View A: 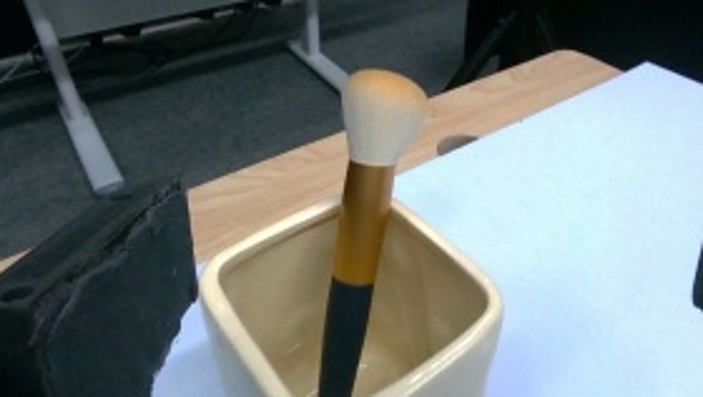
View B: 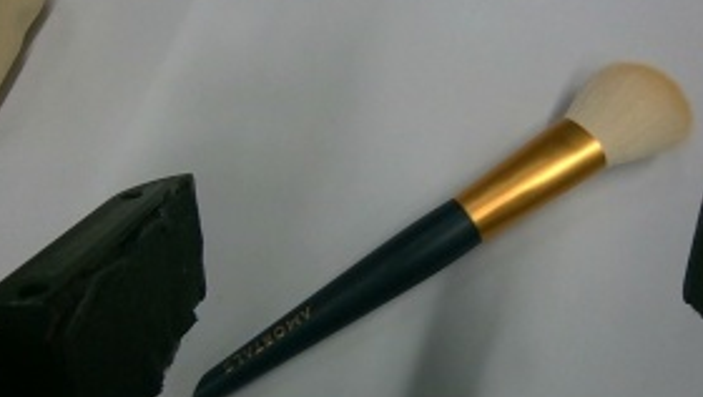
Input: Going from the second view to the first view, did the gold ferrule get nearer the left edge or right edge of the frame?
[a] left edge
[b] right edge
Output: a
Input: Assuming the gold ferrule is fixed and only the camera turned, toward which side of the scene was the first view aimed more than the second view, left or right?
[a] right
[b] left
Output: a
